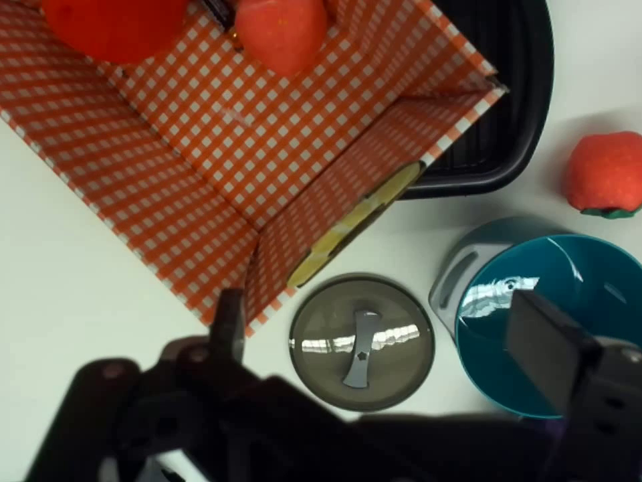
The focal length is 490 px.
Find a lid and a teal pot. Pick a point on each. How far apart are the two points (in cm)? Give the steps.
Lid: pixel (386, 365), depth ≈ 38.7 cm
Teal pot: pixel (598, 288), depth ≈ 32.3 cm
Offset across the image ≈ 14.2 cm
Depth offset = 38.7 - 32.3 = 6.4 cm
Straight-line distance = √(offset across the image² + depth offset²) = √(14.2² + 6.4²) = 15.6 cm
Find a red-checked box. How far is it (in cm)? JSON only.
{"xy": [144, 195], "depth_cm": 27.9}
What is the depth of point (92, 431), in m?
0.090
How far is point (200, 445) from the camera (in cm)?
11.6
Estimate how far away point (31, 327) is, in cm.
41.7
